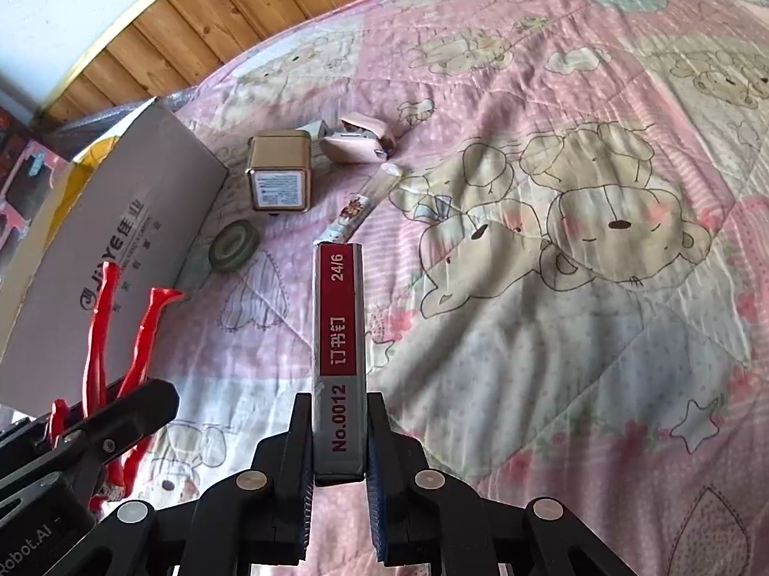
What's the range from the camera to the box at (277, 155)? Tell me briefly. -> I'd say 271 mm.
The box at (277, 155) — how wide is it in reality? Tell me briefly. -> It measures about 45 mm.
